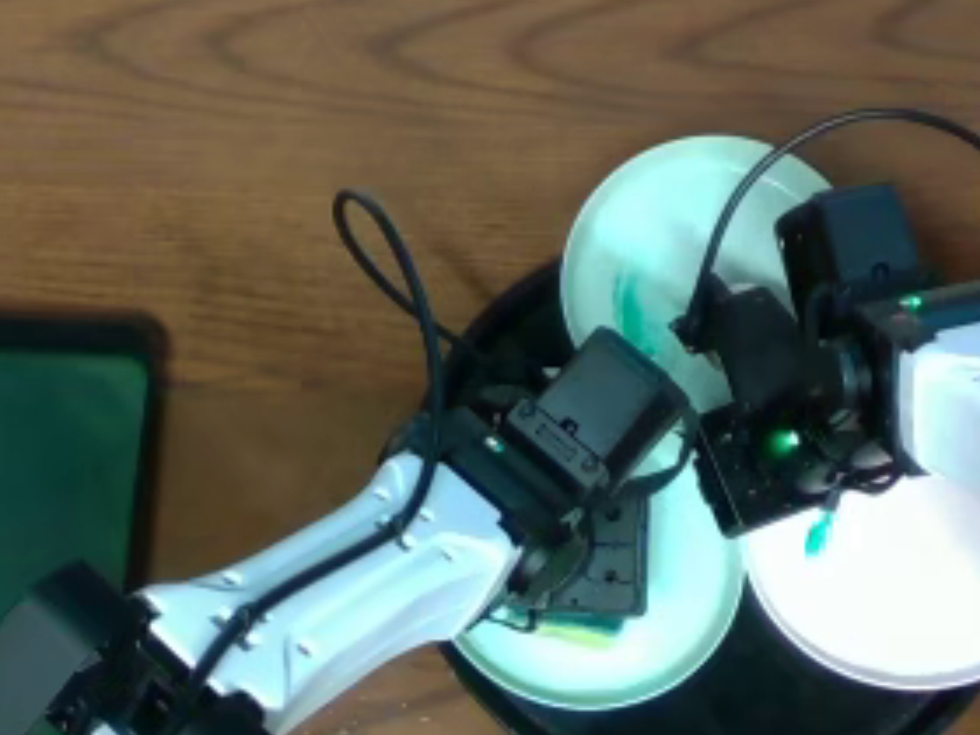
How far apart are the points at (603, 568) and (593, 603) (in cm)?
1.8
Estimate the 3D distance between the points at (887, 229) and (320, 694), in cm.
38.3
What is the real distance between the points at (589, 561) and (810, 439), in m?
0.12
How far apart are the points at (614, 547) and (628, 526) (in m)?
0.01
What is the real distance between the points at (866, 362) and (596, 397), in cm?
11.6
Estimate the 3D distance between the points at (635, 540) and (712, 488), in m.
0.15
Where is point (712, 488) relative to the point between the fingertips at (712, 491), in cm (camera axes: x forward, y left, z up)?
-0.9, 0.2, 0.2
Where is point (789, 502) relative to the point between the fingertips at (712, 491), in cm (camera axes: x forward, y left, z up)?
-10.1, -2.1, -0.5
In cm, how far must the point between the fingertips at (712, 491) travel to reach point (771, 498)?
10.5
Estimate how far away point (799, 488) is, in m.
0.83
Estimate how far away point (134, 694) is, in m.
0.49
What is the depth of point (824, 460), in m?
0.80
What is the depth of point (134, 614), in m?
0.48
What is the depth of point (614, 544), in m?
0.80
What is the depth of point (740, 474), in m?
0.83
